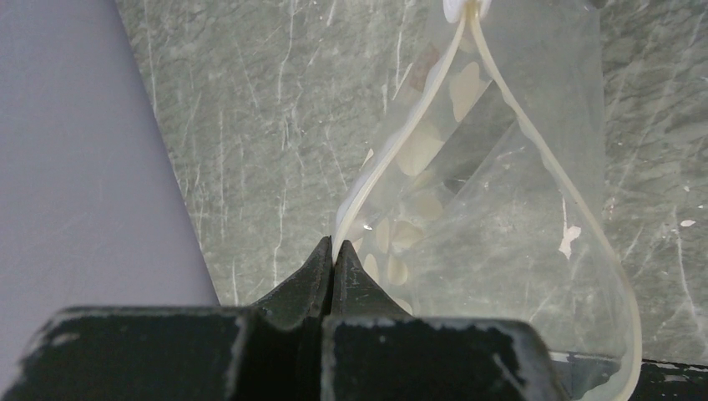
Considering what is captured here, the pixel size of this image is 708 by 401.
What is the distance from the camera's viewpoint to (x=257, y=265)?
52.5cm

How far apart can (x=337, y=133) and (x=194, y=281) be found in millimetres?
372

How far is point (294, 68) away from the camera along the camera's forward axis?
397 mm

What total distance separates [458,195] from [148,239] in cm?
44.3

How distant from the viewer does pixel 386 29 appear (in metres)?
0.34

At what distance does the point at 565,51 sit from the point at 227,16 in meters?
0.35

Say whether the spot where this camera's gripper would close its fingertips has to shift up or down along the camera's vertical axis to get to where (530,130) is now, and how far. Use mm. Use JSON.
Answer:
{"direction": "up", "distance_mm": 80}

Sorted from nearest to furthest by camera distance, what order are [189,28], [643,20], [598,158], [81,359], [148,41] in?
[81,359] → [643,20] → [598,158] → [189,28] → [148,41]

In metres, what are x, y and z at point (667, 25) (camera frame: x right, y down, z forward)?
(0.225, -0.127, 0.255)

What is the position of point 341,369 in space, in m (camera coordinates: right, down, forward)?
(-0.001, 0.015, 0.032)

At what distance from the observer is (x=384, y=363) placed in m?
0.03

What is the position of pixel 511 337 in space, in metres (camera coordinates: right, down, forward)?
(0.015, 0.012, 0.033)

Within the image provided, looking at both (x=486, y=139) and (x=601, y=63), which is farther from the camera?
(x=486, y=139)

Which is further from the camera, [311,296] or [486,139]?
[486,139]

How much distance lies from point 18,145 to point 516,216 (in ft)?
1.79

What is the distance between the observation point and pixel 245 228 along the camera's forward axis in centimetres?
51.3

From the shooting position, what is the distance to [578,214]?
0.32m

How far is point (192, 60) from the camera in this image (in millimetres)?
459

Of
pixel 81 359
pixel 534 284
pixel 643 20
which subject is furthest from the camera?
pixel 534 284

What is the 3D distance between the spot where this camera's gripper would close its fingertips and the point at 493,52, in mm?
245

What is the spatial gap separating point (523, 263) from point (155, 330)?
1.219 ft

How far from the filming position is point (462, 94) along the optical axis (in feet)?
1.07

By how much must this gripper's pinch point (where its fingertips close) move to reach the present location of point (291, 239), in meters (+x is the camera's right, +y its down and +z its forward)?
(-0.075, 0.031, 0.330)

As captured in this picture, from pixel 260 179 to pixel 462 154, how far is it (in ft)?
0.84

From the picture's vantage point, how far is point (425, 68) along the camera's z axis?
33.5cm

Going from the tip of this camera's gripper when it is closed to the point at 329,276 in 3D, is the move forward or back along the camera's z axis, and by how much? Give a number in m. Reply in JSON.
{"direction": "back", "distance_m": 0.047}

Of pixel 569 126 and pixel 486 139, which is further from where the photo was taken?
pixel 486 139
